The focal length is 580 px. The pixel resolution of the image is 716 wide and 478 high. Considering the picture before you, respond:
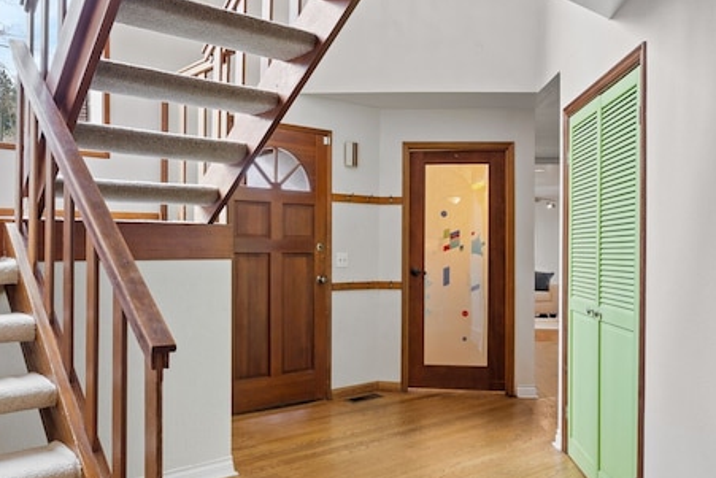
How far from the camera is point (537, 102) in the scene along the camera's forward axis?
4.42 m

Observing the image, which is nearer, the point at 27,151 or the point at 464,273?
the point at 27,151

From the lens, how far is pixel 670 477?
204 cm

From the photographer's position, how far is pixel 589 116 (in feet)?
9.74

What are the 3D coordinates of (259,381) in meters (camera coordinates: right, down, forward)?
(-0.70, 1.02, 4.07)

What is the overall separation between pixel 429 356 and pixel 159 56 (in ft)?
9.81

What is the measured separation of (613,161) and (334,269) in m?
2.35

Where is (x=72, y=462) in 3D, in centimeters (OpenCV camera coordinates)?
(-86, 67, 168)

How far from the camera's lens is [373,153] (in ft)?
15.4

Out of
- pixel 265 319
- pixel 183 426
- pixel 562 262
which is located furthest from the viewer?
pixel 265 319

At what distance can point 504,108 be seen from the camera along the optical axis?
464 cm

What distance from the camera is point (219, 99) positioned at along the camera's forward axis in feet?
7.83

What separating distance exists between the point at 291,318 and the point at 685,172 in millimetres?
2898

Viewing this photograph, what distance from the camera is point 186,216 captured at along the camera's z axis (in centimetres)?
349

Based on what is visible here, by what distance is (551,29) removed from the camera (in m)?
3.76

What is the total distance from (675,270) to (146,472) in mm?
1772

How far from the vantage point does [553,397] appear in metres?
4.56

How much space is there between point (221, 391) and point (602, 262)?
6.38 ft

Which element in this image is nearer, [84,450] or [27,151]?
[84,450]

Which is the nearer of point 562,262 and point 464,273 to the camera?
point 562,262

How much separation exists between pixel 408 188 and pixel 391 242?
0.46 m

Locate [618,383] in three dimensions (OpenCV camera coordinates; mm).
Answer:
(1126, 628, 2567)

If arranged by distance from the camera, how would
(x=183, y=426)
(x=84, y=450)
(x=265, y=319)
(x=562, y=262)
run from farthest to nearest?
(x=265, y=319), (x=562, y=262), (x=183, y=426), (x=84, y=450)
